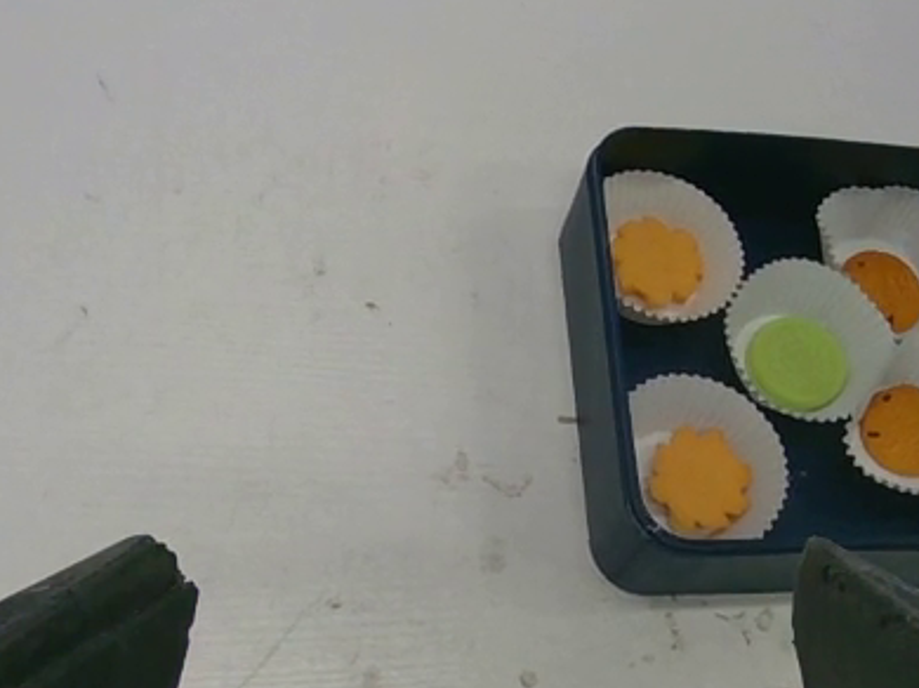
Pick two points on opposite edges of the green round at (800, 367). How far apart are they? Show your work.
True size: about 4.4 cm
Edge pixels: (761, 327), (832, 399)
Size in pixels = sqrt((832 - 761)^2 + (399 - 327)^2) = 101 px
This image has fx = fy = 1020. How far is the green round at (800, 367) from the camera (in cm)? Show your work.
Depth = focal length * true size / size in pixels = 1020 * 4.4 / 101 = 44.4 cm
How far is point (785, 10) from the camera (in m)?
0.55
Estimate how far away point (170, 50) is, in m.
0.47
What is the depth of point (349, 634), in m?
0.38
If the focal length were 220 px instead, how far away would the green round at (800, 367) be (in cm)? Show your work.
Depth = focal length * true size / size in pixels = 220 * 4.4 / 101 = 9.6 cm
